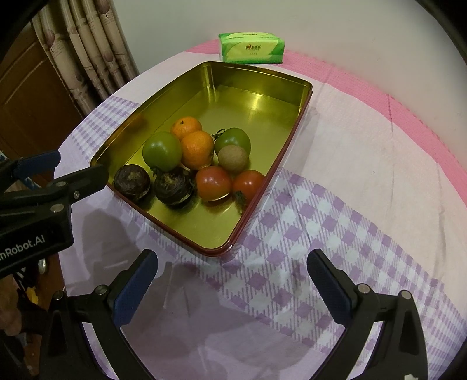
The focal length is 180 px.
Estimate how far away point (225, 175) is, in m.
0.153
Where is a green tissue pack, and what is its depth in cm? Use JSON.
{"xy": [239, 48], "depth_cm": 26.7}
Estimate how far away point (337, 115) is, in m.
0.221
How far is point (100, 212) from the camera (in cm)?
17.2
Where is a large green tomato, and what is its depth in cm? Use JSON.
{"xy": [163, 148], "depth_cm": 13.4}
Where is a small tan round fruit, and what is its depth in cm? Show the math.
Pixel: (232, 157)
Edges: (218, 153), (248, 163)
Span in pixels = √((248 − 218)² + (163 − 153)²) = 32 px
Physical span ≈ 2.6 cm
Distance from the camera = focal length × physical span / span in pixels = 180 × 2.6 / 32 = 14.6 cm
